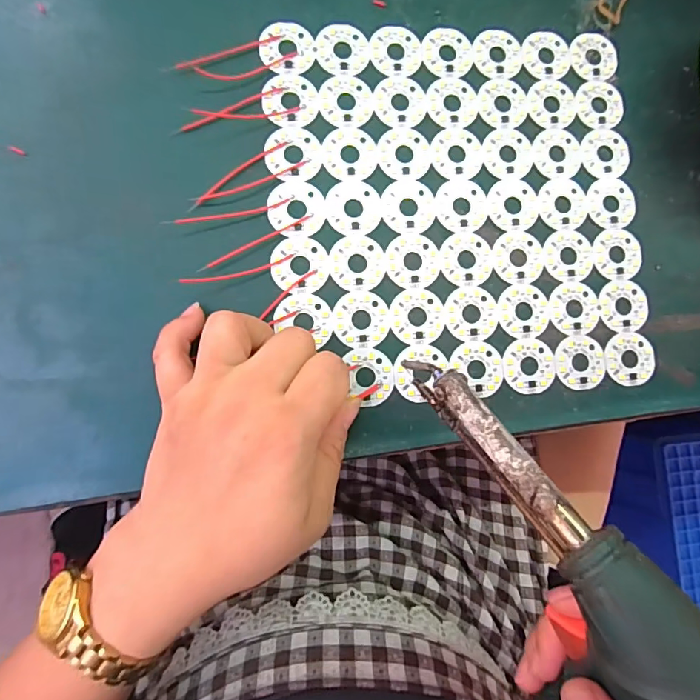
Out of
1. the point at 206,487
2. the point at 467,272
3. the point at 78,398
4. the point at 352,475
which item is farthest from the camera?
the point at 352,475

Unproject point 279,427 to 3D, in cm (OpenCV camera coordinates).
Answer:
(-2.9, 3.2, 19.1)

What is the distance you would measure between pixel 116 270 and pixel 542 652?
278mm

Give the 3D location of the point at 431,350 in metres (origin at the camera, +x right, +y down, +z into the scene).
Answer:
(0.045, 0.000, 0.251)

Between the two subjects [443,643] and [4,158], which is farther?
[443,643]

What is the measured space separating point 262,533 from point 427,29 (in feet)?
0.931

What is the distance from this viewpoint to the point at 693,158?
0.280 meters

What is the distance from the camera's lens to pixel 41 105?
0.241m

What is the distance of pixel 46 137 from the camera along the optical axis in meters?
0.238

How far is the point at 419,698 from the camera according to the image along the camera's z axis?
0.907ft

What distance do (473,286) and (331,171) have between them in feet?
0.332

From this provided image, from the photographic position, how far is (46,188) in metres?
0.233

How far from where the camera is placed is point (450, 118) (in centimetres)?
26.2

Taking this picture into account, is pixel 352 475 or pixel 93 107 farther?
pixel 352 475

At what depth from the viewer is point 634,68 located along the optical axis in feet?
0.912

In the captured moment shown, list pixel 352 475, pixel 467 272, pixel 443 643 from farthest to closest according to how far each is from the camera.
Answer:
pixel 352 475
pixel 443 643
pixel 467 272

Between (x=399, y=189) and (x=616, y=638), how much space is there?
22.1cm

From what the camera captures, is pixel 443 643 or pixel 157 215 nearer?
pixel 157 215

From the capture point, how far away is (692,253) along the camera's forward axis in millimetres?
272

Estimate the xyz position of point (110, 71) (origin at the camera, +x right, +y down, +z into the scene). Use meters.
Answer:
(-0.127, -0.148, 0.244)

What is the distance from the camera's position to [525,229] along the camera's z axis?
26.2cm

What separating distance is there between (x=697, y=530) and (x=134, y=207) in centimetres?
94.7

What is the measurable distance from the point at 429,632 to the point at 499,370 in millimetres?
187
